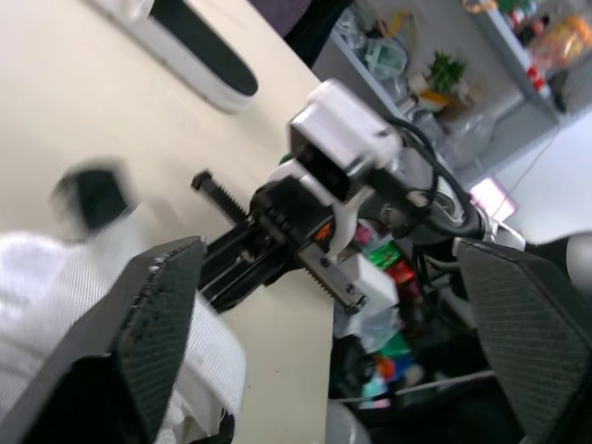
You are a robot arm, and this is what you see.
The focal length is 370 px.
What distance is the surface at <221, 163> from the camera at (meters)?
Approx. 0.300 meters.
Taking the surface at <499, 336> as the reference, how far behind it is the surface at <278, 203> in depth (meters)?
Approx. 0.114 meters.
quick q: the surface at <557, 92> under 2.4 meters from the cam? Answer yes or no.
Yes.
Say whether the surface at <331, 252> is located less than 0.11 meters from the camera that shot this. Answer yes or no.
No.
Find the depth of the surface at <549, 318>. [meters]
Approx. 0.066 meters.
